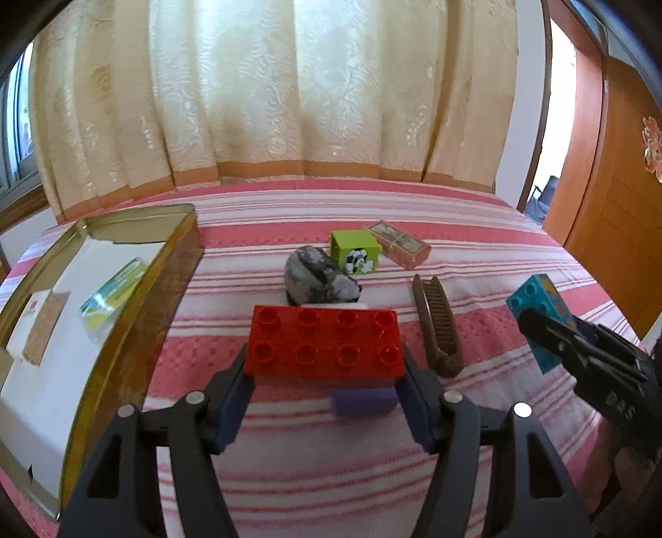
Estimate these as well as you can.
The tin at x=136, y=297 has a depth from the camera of 13cm.
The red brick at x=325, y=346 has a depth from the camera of 9cm.
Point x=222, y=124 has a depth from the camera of 35cm.
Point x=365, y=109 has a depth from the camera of 37cm.
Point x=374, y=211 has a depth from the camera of 35cm.
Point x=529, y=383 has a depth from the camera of 15cm.
